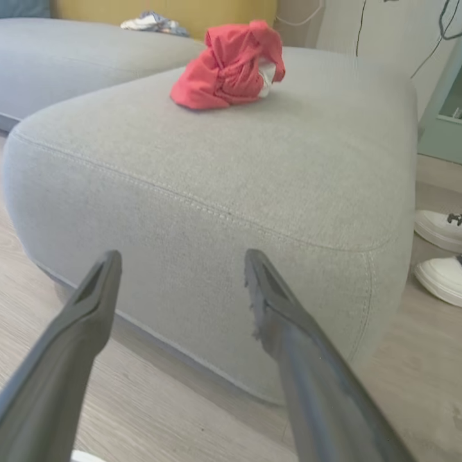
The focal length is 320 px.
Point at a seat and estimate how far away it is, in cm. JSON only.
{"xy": [232, 192], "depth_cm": 32.0}
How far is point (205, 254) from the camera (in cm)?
32.2
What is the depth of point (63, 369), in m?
0.071
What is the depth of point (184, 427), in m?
0.463
